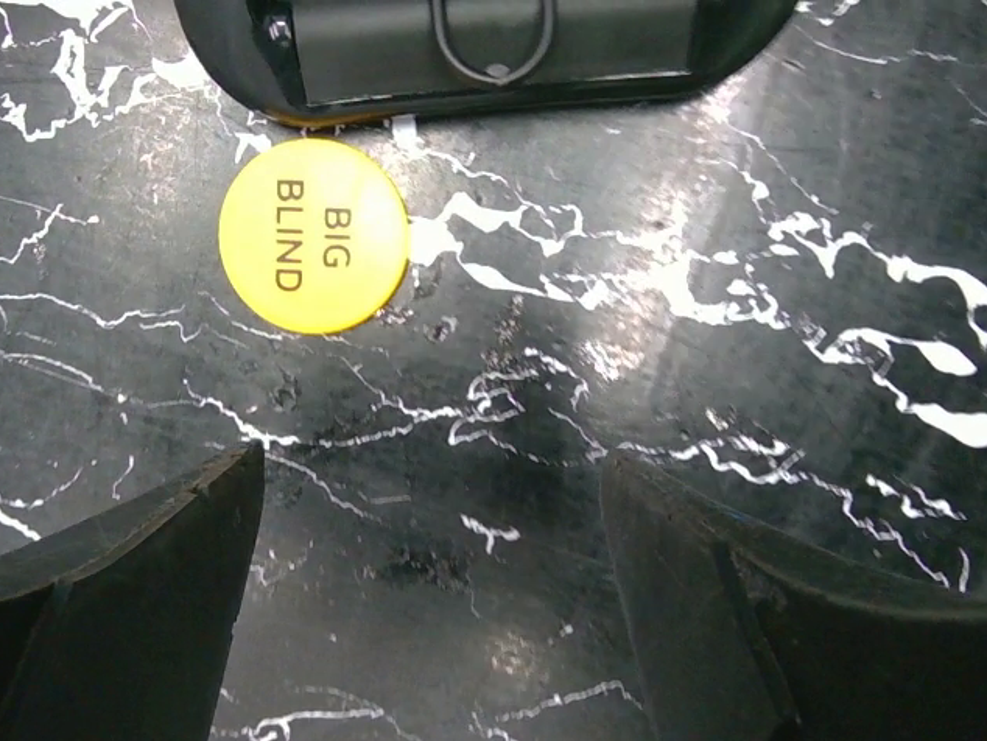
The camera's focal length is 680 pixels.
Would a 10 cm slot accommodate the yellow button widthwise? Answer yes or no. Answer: yes
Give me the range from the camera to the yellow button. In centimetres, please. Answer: ~17.0 cm
